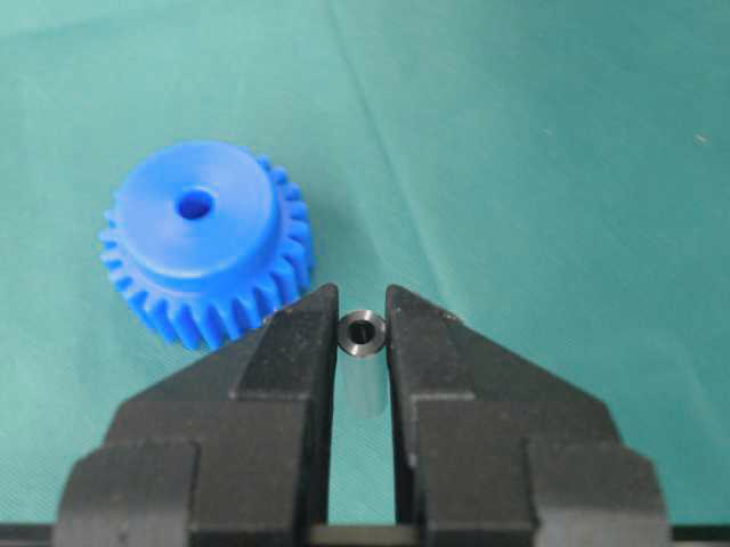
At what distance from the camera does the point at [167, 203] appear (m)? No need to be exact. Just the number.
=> 0.27
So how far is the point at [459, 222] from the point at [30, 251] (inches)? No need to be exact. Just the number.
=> 7
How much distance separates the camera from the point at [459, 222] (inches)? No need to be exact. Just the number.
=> 12
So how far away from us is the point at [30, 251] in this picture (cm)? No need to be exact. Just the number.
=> 32
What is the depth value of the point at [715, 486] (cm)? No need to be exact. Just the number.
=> 26
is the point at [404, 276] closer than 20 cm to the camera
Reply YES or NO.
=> NO.
